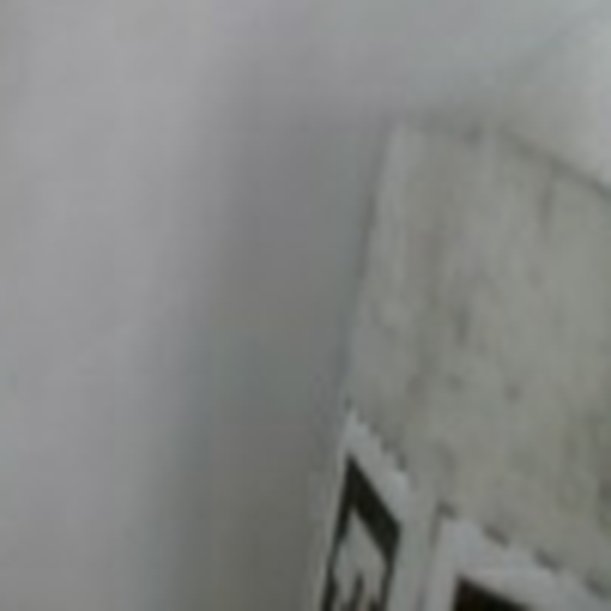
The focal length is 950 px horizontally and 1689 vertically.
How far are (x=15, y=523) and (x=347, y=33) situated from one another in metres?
0.05

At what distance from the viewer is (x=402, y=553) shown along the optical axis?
3.33 inches

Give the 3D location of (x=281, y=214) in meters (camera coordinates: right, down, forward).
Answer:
(-0.003, -0.006, 0.110)

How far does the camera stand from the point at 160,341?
0.355 feet

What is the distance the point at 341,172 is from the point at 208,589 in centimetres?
3.1

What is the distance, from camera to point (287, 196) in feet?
0.36

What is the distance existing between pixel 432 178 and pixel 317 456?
28mm

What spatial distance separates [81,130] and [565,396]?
0.05 m

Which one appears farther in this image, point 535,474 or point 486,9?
point 486,9

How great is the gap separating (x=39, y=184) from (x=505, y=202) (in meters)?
0.05

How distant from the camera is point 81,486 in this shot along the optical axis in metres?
0.11

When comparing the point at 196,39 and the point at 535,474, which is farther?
the point at 196,39

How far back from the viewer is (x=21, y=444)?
4.17 inches

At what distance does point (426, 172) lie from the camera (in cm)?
9.5

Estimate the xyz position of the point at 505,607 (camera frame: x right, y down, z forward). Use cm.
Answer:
(1.7, 1.5, 8.5)

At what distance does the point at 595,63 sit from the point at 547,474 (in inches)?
1.63

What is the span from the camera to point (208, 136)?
0.11 metres

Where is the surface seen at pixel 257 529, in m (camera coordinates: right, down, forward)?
(-0.006, 0.015, 0.112)

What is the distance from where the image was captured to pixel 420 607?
84 millimetres

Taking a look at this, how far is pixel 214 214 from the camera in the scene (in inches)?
4.28
